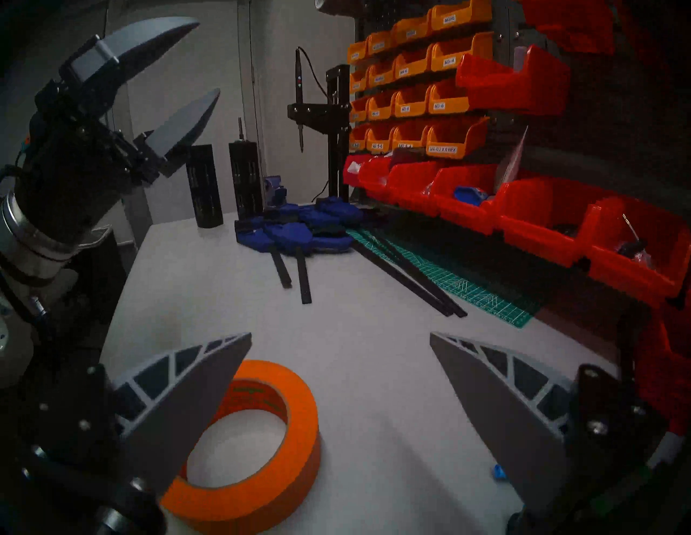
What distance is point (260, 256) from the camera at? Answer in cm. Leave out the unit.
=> 48.1
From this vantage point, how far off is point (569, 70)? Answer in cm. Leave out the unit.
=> 27.8
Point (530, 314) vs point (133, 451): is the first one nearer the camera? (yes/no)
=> no
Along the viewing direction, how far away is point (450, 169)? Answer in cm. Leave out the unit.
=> 36.8
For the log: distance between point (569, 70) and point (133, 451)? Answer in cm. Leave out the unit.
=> 54.3
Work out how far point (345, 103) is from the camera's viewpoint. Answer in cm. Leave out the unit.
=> 59.7
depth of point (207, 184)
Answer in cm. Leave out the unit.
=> 59.5
